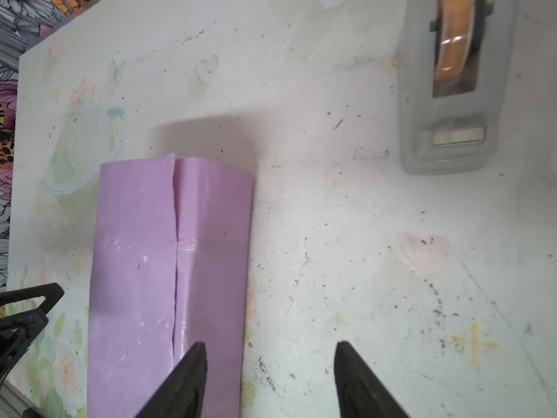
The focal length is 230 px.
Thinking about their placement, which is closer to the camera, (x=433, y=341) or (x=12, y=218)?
(x=433, y=341)

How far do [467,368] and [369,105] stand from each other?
0.667 ft

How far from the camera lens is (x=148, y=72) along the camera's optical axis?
341 mm

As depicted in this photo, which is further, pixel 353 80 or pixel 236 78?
pixel 236 78

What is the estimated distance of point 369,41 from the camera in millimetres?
215

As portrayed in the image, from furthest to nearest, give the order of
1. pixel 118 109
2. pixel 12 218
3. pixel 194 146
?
pixel 12 218
pixel 118 109
pixel 194 146

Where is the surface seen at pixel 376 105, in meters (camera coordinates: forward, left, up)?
(0.208, -0.083, 0.082)

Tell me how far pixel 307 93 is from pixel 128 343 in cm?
28.0

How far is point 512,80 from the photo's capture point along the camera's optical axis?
17.1 centimetres

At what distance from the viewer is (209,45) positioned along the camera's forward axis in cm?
29.4

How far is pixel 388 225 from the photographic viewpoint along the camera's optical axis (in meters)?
0.20

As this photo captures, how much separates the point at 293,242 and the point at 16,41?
841 mm

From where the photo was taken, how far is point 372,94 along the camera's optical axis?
0.21 meters

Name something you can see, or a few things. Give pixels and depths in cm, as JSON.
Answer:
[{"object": "grey tape dispenser", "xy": [453, 108], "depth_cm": 15.8}]

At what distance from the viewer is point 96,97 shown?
0.40 meters

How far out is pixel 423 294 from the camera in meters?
0.18

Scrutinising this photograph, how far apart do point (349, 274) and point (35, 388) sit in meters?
0.66

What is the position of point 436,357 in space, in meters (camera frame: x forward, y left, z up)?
(0.176, -0.119, -0.105)
